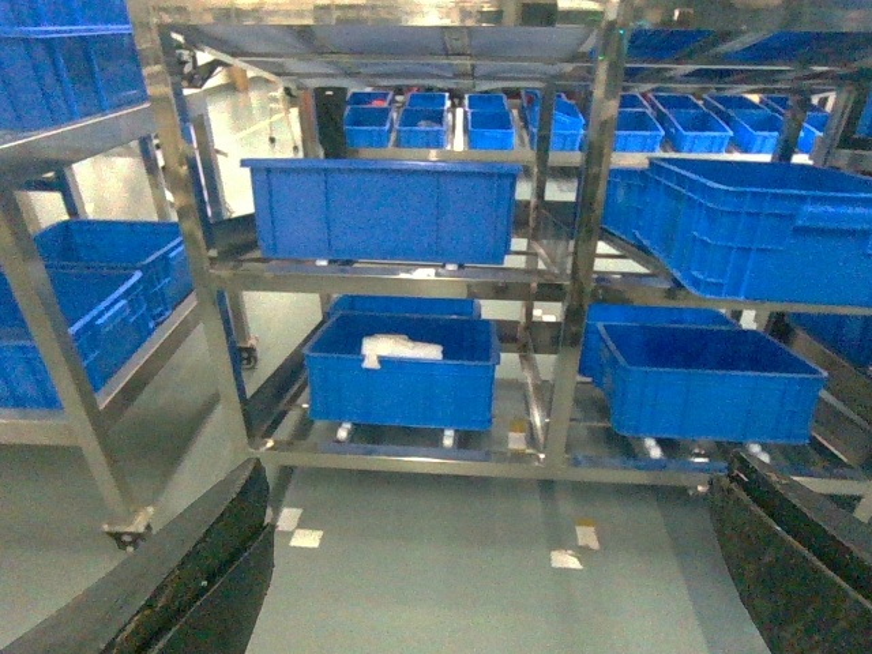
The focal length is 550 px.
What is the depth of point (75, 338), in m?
1.052
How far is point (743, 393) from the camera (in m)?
1.164
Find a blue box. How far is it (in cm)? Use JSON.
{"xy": [431, 211], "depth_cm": 93.7}
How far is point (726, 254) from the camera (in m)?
0.782
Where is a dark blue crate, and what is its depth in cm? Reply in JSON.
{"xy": [446, 394], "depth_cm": 119.3}
